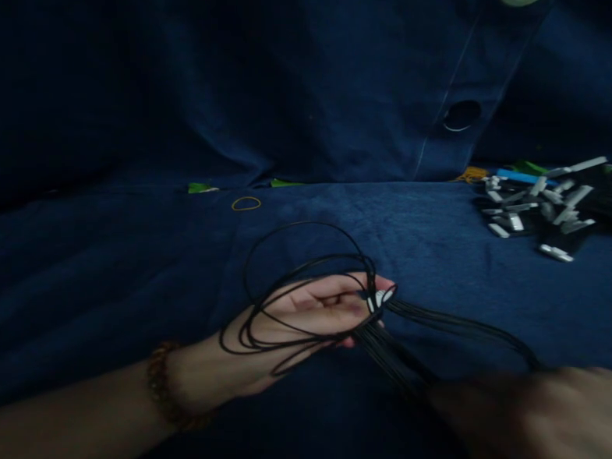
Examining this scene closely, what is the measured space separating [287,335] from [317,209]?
0.855 ft

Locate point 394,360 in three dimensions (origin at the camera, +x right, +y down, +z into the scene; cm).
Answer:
(5.5, 10.6, 15.0)

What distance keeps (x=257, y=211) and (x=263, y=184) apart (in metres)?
0.089

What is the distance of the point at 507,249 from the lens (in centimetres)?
26.9

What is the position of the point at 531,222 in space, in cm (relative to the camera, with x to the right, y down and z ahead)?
(27.3, -1.1, 28.1)

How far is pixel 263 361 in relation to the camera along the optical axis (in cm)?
14.2

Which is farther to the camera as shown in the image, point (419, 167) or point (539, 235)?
point (419, 167)

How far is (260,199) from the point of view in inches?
15.53

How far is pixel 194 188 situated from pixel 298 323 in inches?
14.76

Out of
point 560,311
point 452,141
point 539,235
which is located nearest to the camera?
point 560,311

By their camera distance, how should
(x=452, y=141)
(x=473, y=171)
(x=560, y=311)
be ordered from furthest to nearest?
(x=473, y=171) → (x=452, y=141) → (x=560, y=311)

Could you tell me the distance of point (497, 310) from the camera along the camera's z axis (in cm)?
21.0

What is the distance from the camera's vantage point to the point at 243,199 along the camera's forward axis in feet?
1.304

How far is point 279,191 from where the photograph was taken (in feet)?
1.341

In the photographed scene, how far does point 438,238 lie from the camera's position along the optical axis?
0.297 metres

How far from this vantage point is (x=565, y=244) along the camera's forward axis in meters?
0.263

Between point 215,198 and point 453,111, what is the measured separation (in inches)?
15.51

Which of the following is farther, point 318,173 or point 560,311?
point 318,173

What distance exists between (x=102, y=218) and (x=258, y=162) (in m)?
0.251

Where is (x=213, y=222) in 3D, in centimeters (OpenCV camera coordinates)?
(-12.8, -1.3, 35.5)

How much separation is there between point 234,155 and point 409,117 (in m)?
0.272

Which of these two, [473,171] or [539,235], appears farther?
[473,171]

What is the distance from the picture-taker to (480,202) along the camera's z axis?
0.363 metres
